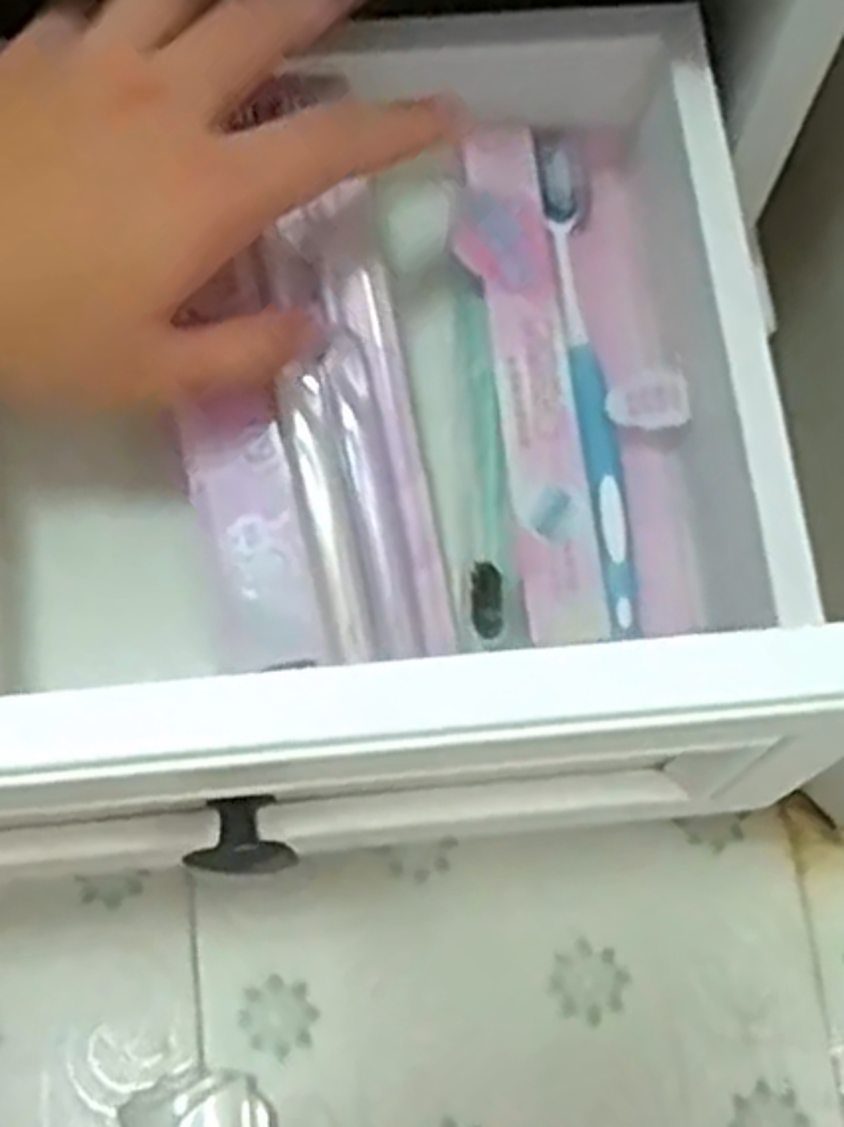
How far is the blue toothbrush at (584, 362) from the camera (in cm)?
44.6
